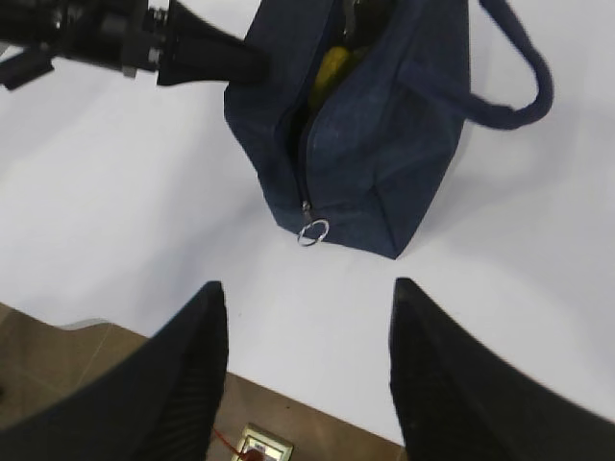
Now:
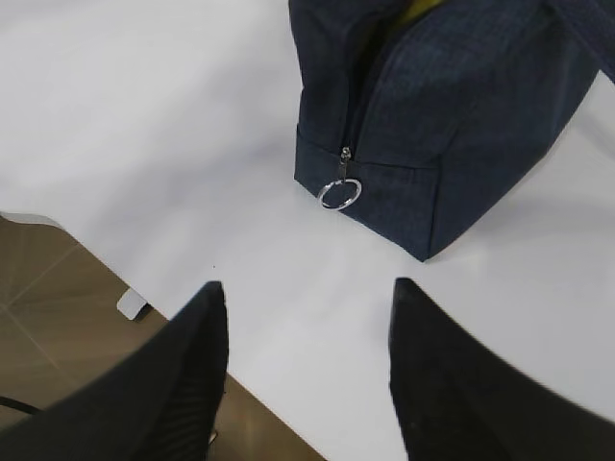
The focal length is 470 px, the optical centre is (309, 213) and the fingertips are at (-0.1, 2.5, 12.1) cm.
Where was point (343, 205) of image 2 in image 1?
[319, 239]
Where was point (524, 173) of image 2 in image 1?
[443, 173]
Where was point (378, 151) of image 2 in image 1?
[327, 199]
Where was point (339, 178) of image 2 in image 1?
[308, 222]
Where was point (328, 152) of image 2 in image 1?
[292, 208]
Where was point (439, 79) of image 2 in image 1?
[346, 148]
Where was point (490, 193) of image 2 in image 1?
[424, 195]
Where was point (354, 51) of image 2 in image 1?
[283, 140]
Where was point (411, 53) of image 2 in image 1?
[321, 137]
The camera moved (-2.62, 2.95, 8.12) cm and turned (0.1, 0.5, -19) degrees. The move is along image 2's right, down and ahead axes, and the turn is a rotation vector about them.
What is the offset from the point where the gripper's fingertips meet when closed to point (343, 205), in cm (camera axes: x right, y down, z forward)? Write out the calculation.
In image 1: (319, 239)
Lens distortion: small
Without the rotation = (319, 239) rotated by (-0.1, -0.5, 19) degrees = (306, 241)
Shift in x = 306 − 343 = -37 px
Pixels from centre = 306 − 309 = -3 px
Depth = (focal length × move right − pixels from centre × move ahead) / shift = (470 × (-2.62) − (-3) × 8.12) / (-37) = (-1231.4 − (-24.36)) / (-37) = -1207.04 / (-37) = 32.6 cm
Right of the camera = (x − centre x) × depth / focal length = (343 − 309) × 32.6 / 470 = 2.4 cm
Down from the camera = (y − centre y) × depth / focal length = (205 − 213) × 32.6 / 470 = -0.6 cm
Offset = (right, down, depth) − fingertips = (2.4, -0.6, 32.6) − (-0.1, 2.5, 12.1) = (2.5, -3.1, 20.5) cm
Between the fingers? no
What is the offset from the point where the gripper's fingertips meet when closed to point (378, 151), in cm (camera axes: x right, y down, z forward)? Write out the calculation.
In image 1: (327, 199)
Lens distortion: small
Without the rotation = (327, 199) rotated by (-0.1, -0.5, 19) degrees = (326, 206)
Shift in y = 206 − 151 = 55 px
Pixels from centre = 206 − 213 = -7 px
Depth = (focal length × move down − pixels from centre × move ahead) / shift = (470 × 2.95 − (-7) × 8.12) / 55 = (1386.5 − (-56.84)) / 55 = 1443.34 / 55 = 26.2 cm
Right of the camera = (x − centre x) × depth / focal length = (378 − 309) × 26.2 / 470 = 3.8 cm
Down from the camera = (y − centre y) × depth / focal length = (151 − 213) × 26.2 / 470 = -3.5 cm
Offset = (right, down, depth) − fingertips = (3.8, -3.5, 26.2) − (-0.1, 2.5, 12.1) = (3.9, -6.0, 14.1) cm
Between the fingers? no
